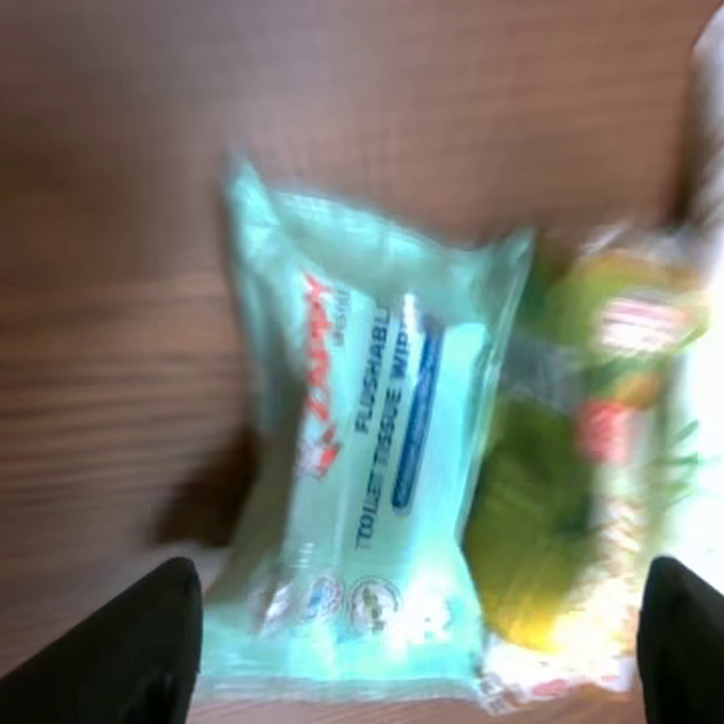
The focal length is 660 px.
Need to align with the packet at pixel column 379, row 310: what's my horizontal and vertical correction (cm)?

I'd say 0.6 cm left and 2.1 cm up.

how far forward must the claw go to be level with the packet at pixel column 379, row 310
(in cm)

Roughly 5.8 cm ahead of the tips.

